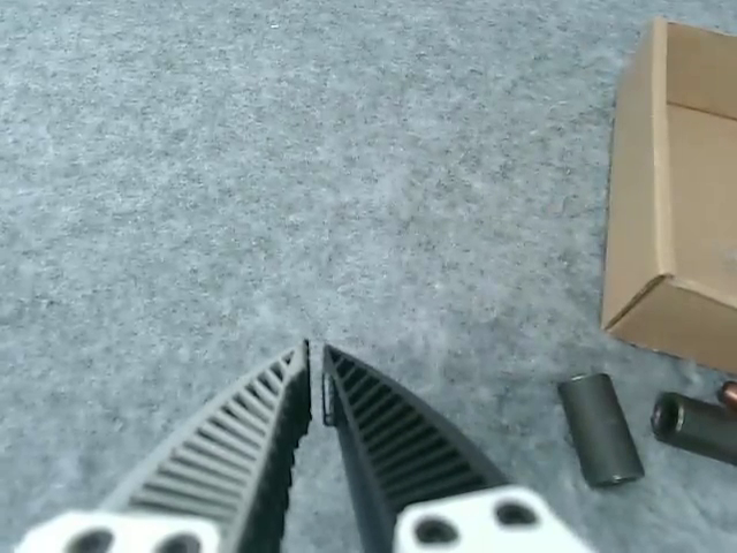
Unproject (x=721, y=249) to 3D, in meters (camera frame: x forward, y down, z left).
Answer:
(0.200, -0.012, -0.136)

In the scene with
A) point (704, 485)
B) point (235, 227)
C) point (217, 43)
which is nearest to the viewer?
point (704, 485)

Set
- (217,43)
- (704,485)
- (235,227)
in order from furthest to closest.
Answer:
(217,43)
(235,227)
(704,485)

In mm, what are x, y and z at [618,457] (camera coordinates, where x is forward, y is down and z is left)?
(158, 54, -76)

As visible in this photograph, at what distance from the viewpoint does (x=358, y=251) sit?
19.7 centimetres

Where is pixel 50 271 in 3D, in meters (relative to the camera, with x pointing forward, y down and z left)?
(0.190, -0.003, 0.116)

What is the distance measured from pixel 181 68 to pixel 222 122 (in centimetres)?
4.0

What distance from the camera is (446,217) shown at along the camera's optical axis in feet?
0.675

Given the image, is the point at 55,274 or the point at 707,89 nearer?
the point at 55,274

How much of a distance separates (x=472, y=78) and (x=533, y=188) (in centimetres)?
6.3

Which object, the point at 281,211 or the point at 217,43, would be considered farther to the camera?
the point at 217,43

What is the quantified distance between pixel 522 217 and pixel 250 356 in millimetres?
118

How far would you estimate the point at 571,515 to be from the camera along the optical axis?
15.6 cm

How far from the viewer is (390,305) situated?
0.613 feet

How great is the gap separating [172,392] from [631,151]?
191 mm

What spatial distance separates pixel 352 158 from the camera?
218 mm

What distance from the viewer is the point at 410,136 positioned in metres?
0.223

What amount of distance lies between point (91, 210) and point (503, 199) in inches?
6.42

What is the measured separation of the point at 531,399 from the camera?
0.568 feet

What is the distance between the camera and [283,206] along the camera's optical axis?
20.6 cm

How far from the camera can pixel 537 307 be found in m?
0.189

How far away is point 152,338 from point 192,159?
0.079m
